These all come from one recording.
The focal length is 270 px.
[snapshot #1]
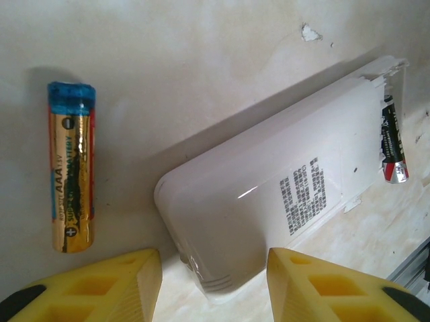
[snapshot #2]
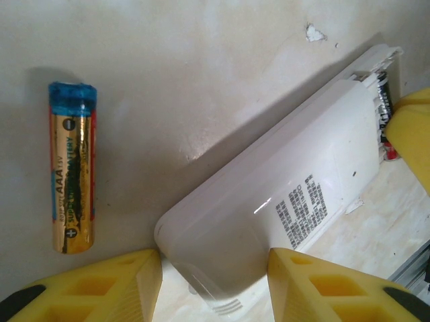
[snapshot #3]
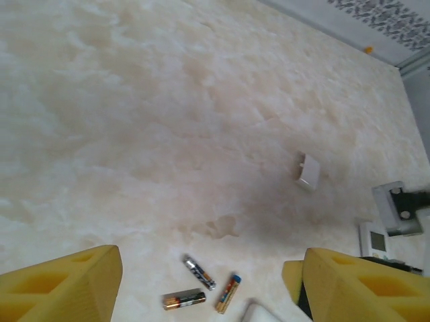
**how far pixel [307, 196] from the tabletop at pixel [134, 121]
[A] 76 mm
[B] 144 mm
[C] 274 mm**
C

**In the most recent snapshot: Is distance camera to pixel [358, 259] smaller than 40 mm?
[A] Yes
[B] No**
B

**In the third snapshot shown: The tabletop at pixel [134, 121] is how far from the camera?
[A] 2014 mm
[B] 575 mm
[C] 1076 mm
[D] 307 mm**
D

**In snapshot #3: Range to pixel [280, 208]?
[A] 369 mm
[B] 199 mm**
A

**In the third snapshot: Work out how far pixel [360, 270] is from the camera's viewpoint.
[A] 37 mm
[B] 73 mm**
B

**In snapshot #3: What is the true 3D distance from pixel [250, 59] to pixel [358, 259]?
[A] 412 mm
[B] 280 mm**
A

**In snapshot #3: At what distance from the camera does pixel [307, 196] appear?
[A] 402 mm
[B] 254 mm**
A

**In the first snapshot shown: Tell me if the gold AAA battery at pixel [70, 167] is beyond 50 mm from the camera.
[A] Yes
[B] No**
A

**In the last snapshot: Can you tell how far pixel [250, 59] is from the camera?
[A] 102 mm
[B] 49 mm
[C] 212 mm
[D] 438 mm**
D

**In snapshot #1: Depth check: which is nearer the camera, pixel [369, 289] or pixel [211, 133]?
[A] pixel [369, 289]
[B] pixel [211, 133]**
A

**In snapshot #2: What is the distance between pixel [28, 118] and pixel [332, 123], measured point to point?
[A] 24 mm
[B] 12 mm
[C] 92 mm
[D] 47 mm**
C

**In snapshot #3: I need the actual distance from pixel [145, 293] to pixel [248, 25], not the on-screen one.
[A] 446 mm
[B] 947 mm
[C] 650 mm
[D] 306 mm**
A

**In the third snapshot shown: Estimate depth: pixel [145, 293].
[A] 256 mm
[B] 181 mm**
A

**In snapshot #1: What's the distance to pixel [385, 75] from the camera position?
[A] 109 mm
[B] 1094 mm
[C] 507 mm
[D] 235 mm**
A

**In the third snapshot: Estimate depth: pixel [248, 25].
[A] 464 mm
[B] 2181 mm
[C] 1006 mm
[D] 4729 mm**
A

